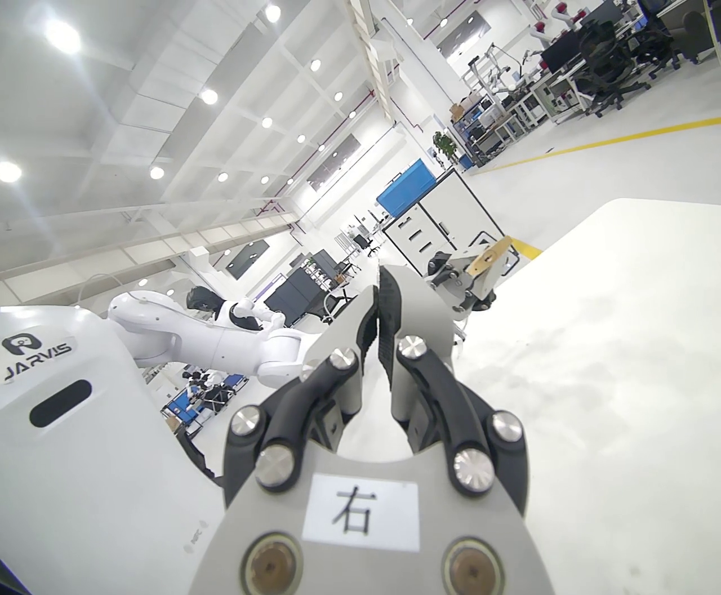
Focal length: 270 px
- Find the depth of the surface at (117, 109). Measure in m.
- 2.72 m
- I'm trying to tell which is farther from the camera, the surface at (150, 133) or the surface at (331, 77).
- the surface at (331, 77)
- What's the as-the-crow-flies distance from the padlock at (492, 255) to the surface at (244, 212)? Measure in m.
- 6.71 m
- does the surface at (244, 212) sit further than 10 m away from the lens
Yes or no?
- no
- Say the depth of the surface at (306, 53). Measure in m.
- 4.03 m
